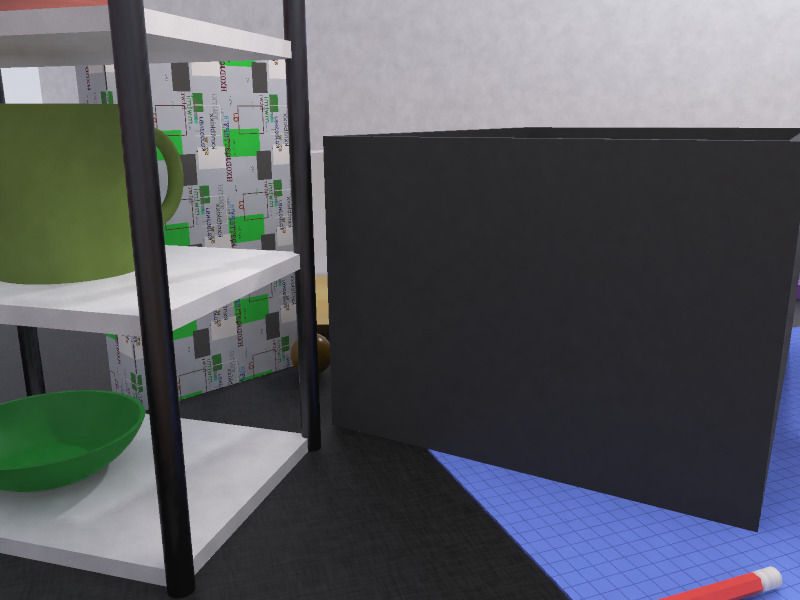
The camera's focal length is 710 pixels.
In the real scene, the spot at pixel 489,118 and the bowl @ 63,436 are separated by 325.9 cm, point to point.
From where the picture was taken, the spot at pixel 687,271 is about 39.8 cm away.
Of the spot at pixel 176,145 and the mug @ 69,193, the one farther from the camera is the spot at pixel 176,145.
